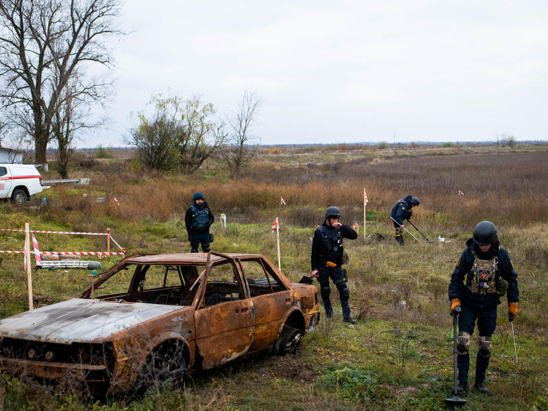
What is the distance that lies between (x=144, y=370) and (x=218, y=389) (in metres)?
0.81

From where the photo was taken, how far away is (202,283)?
17.3 ft

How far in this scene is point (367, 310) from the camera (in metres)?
9.23

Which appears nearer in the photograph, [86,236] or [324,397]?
[324,397]

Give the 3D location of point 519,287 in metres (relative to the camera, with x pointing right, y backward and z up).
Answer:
(4.83, -10.37, -1.61)

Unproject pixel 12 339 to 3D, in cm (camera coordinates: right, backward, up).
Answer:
(-222, -447, -113)

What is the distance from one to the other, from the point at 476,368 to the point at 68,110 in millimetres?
33168

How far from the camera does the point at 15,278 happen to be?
31.6ft

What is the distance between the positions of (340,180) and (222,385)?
24.1 meters

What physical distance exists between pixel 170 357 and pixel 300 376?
1548mm

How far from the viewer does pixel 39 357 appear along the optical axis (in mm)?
4249

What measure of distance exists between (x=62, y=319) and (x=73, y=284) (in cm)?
557

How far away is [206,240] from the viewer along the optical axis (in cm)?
1153

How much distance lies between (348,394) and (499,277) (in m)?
1.93

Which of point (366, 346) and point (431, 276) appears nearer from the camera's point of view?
point (366, 346)

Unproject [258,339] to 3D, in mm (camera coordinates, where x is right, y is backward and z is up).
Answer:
(-172, -5758, -1459)

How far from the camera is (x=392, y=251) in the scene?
14106 mm

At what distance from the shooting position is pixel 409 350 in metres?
6.79

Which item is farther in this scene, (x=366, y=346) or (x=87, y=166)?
(x=87, y=166)

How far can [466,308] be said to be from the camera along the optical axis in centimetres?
550

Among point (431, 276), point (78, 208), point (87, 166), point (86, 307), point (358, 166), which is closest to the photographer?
point (86, 307)

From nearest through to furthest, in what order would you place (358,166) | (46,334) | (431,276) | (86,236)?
(46,334) → (431,276) → (86,236) → (358,166)

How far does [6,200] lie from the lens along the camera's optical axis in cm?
1918
